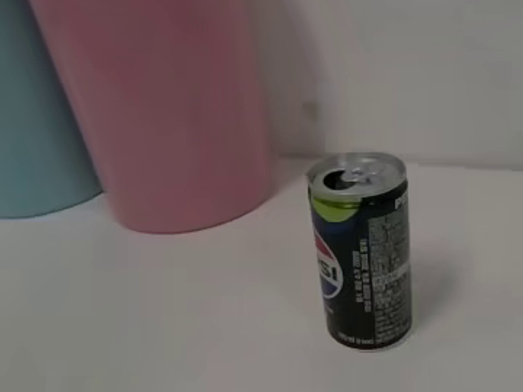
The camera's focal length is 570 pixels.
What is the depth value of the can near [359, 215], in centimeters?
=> Somewhere near 28.1 centimeters.
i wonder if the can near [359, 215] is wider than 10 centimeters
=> no
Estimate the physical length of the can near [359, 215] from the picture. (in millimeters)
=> I'd guess 110 millimeters.
